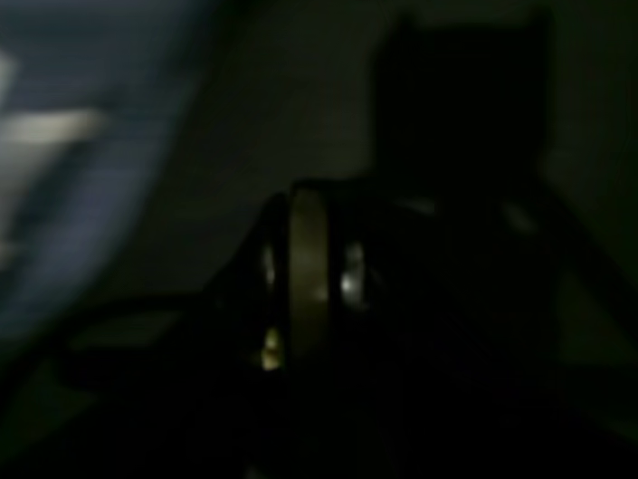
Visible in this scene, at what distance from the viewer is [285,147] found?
10.7cm

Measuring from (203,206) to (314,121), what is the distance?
0.100 ft

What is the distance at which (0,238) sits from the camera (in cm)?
11.2

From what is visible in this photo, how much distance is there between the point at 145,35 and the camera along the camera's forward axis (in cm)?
10.6

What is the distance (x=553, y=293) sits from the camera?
106 millimetres

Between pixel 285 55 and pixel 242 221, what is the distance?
0.120 ft

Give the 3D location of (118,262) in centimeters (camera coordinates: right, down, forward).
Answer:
(-4.5, 0.5, 11.1)

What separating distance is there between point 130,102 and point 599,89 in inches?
3.89

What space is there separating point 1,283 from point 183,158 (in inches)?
2.04

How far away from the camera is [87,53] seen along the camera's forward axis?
107mm

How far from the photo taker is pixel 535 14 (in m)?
0.101

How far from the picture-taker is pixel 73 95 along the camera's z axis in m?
0.108

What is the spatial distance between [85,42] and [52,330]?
0.065 metres

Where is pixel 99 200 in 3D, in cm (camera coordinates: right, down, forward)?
(-4.9, -0.9, 11.0)

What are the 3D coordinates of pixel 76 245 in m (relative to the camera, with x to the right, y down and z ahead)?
(-0.055, 0.001, 0.112)

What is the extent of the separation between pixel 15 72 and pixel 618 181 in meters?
0.132

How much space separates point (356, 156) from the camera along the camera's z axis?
0.347 feet

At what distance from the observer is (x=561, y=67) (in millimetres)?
101
